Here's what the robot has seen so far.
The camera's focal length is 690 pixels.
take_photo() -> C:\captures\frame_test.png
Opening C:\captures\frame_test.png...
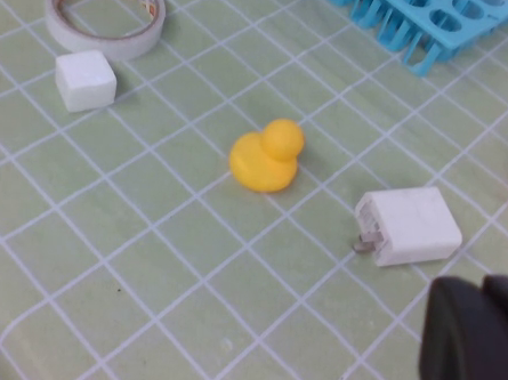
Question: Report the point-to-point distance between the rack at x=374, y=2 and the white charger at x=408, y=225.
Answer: 221 millimetres

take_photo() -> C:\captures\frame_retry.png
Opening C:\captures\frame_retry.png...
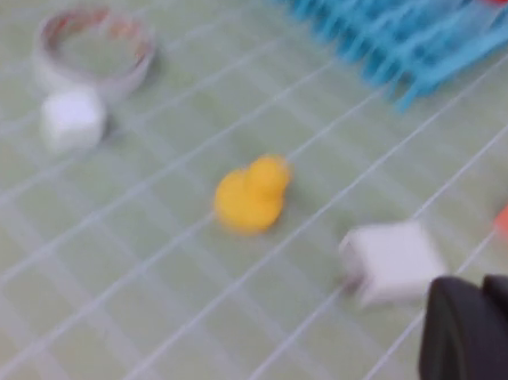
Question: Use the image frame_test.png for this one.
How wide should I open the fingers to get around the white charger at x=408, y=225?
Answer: About 61 millimetres.

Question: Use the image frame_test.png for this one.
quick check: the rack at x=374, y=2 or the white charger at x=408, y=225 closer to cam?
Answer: The white charger is in front.

